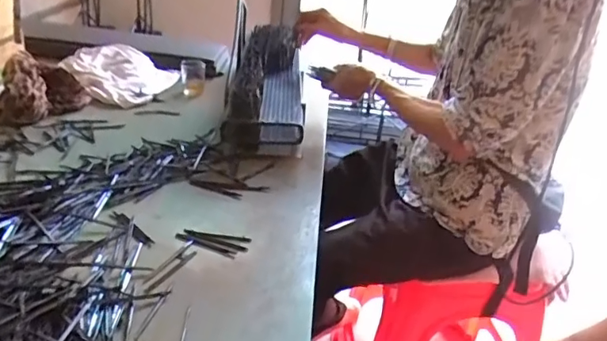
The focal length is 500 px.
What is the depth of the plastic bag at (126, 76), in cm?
119.3
